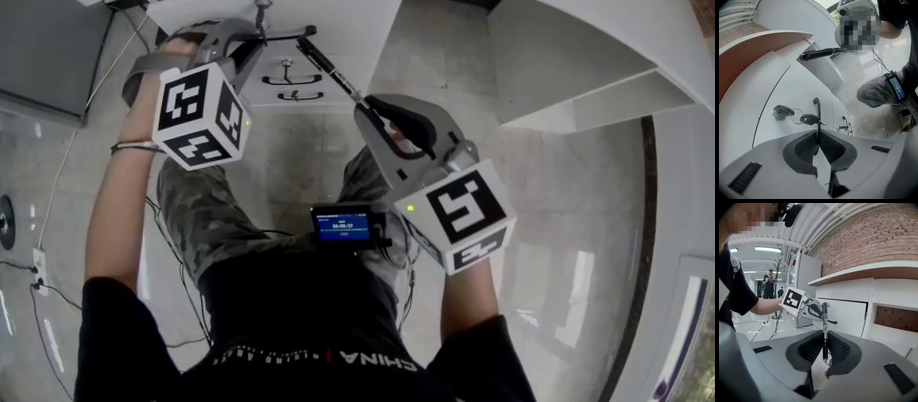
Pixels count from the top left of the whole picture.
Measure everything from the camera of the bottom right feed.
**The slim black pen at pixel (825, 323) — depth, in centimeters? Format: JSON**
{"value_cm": 11.9}

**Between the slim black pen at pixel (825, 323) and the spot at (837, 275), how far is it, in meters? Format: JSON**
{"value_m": 0.147}

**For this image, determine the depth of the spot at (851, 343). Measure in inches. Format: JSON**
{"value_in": 2.3}

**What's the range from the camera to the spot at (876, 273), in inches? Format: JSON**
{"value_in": 3.8}

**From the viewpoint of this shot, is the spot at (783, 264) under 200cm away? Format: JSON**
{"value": false}

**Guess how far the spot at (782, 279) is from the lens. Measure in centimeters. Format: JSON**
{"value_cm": 459.5}

